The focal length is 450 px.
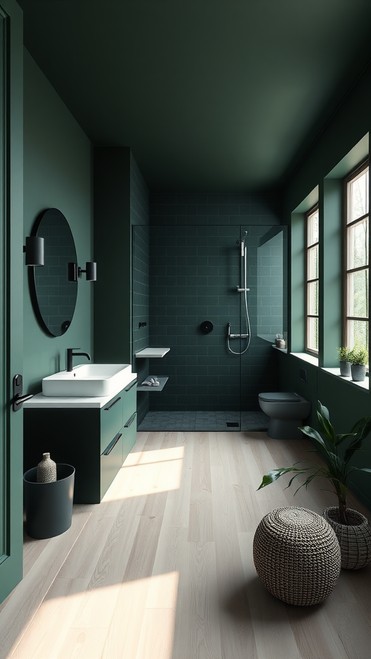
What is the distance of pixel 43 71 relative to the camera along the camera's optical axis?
3.09 meters

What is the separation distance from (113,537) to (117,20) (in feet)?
9.63

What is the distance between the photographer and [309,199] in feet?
15.2

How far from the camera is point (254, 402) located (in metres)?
5.76

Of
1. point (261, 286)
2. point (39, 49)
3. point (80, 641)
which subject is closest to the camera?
point (80, 641)

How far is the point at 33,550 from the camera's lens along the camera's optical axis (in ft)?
7.77

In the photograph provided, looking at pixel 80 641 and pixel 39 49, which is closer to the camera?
pixel 80 641

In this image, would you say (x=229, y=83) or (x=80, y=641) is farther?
(x=229, y=83)

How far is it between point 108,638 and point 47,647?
0.22 metres

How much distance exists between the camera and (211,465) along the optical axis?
3.72m

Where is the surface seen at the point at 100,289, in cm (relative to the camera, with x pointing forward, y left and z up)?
(452, 86, 41)

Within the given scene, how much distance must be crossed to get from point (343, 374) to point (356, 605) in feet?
6.05

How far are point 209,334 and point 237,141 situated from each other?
87.8 inches

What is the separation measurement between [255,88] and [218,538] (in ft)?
10.1

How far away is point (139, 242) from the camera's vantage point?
16.1 ft

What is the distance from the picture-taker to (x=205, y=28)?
8.52 ft

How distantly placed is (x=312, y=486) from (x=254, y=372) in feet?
8.58

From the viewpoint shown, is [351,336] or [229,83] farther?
[351,336]

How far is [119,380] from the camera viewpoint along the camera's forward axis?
3400 mm

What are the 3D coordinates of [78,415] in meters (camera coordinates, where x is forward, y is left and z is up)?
(2.84, 0.68, -0.55)

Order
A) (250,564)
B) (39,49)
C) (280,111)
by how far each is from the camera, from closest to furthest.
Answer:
(250,564), (39,49), (280,111)

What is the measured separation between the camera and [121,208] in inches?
177

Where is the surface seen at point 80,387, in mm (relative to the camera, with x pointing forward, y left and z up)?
(2986, 705, -390)
